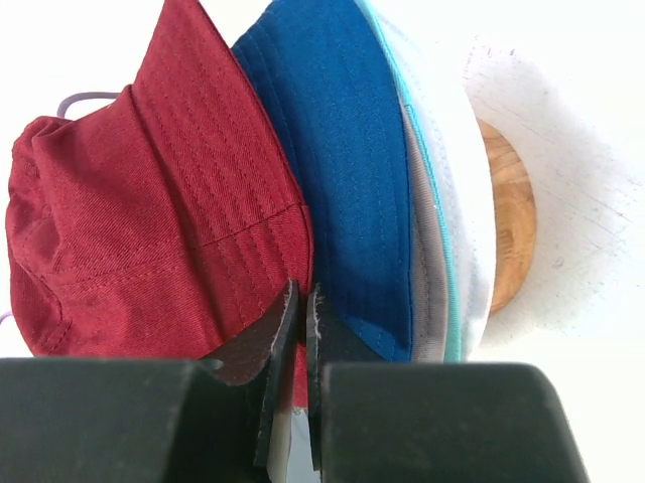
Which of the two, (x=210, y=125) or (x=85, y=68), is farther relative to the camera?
(x=85, y=68)

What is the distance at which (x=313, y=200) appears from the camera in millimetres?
144

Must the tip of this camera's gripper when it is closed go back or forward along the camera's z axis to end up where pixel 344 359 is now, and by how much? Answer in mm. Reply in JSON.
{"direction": "back", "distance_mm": 72}

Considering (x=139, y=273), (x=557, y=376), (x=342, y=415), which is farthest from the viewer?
(x=557, y=376)

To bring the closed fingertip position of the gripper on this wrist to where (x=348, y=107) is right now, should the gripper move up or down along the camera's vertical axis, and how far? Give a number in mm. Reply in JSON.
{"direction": "up", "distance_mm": 64}

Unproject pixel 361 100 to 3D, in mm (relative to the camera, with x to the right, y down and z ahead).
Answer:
(13, -49, 131)

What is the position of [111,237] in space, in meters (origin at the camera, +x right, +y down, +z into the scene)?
(-0.080, -0.004, 0.149)

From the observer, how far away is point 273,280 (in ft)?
0.48

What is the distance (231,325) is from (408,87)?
4.20 inches

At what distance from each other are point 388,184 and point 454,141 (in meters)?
0.02

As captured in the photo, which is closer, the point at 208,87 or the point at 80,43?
the point at 208,87

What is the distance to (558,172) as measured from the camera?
0.694 feet

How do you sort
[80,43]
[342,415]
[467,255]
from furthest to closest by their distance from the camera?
1. [80,43]
2. [467,255]
3. [342,415]

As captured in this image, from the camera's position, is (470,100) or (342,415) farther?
(470,100)

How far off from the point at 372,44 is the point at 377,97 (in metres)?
0.02

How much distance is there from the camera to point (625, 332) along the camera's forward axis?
191 millimetres

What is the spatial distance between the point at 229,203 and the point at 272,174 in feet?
0.07

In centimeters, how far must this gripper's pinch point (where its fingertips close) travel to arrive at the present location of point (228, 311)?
3.2

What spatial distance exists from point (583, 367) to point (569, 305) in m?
0.03

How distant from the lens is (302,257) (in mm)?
141

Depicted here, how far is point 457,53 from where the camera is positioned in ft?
0.87

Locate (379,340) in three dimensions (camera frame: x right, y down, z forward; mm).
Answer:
(20, 32, 137)

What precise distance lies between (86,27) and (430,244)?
58.1 centimetres

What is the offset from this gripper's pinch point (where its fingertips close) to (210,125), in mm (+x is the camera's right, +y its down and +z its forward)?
(-37, -63, 1)

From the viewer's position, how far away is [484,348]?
272 mm

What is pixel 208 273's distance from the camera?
152mm

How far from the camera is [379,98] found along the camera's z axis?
0.13m
